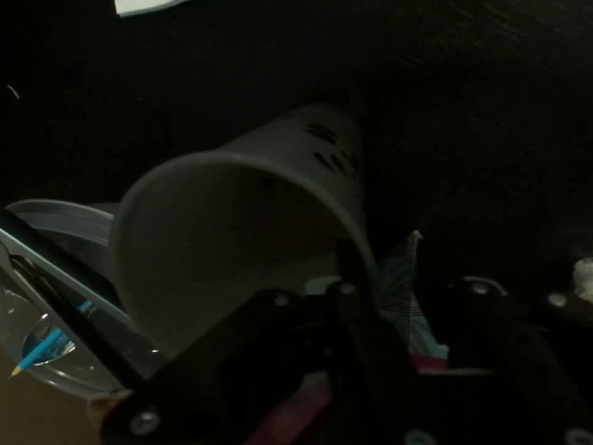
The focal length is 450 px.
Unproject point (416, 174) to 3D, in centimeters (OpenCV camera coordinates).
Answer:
(8.1, -3.2, 30.5)

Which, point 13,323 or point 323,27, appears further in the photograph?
point 13,323

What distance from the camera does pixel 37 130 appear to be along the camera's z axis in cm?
36.8

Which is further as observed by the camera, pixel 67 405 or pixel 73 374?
pixel 67 405

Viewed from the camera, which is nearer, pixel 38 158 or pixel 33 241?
pixel 33 241

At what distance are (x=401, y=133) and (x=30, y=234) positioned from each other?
242 millimetres

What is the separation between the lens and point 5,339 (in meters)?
0.350

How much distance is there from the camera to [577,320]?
0.111 metres

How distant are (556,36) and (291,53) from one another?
15.3cm

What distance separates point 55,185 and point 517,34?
363mm

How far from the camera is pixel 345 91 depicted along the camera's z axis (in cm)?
29.3

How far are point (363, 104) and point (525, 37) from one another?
0.098 m

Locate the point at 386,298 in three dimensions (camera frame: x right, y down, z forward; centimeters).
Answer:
(5.4, 4.5, 26.9)

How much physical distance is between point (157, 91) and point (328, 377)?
0.267 meters

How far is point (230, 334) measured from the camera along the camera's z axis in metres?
0.106

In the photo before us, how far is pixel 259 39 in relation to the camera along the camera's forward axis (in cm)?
29.2

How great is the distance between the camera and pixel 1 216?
0.279 meters

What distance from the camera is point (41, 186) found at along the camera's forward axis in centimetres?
39.3

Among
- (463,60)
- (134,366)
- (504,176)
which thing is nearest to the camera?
(463,60)

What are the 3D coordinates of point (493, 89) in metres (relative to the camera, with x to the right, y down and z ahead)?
(0.118, -0.080, 0.270)

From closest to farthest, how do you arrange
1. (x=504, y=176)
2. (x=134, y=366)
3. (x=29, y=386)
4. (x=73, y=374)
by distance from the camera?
(x=504, y=176) < (x=134, y=366) < (x=73, y=374) < (x=29, y=386)

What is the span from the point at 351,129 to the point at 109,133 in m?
0.197

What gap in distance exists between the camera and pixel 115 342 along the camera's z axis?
320mm
